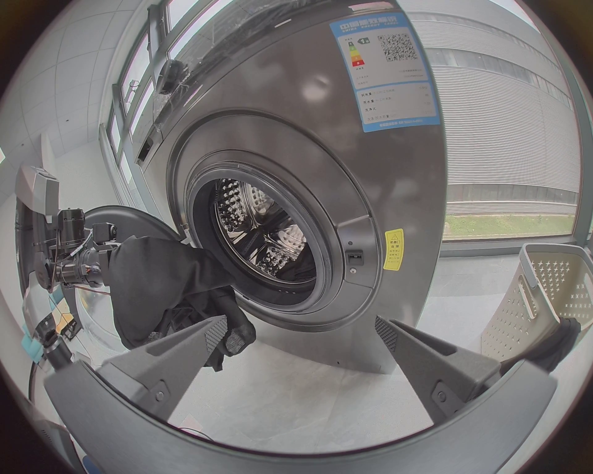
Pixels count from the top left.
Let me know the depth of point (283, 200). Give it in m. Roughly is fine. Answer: 0.19 m or so.
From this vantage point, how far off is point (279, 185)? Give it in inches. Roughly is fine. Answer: The depth is 7 in.
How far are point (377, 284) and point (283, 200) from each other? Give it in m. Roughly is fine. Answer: Approximately 0.16 m.
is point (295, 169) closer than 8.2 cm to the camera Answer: no
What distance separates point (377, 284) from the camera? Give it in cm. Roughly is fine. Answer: Somewhere near 19 cm.
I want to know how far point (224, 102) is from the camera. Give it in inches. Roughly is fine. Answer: About 6 in.
